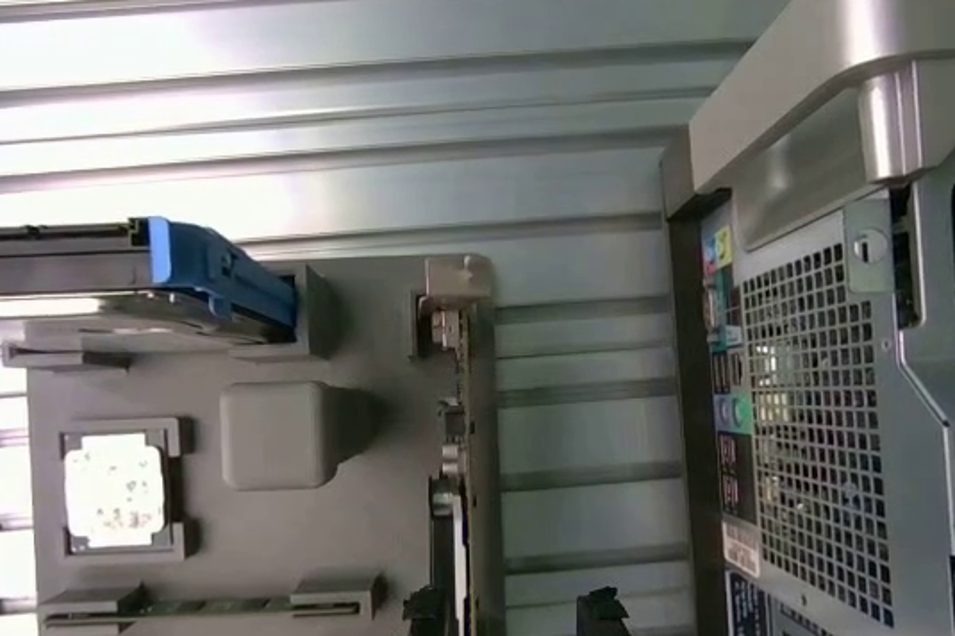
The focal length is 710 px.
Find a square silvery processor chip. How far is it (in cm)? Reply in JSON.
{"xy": [113, 476], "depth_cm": 31.0}
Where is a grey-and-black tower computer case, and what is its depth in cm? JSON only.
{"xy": [855, 190], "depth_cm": 18.8}
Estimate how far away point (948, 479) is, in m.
0.17
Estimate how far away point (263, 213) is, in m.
0.33
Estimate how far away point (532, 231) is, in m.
0.33
